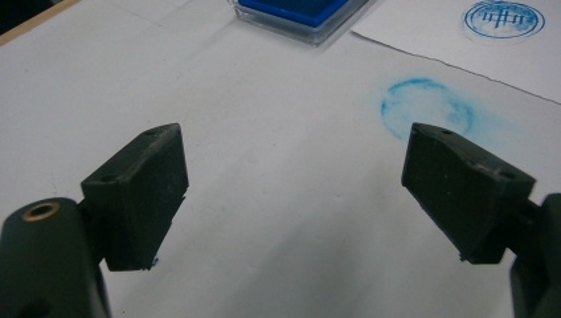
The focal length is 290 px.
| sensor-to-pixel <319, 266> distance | 119 millimetres |
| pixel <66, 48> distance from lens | 273 millimetres |
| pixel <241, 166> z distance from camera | 156 millimetres |
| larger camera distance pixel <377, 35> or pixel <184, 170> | pixel <377, 35> |
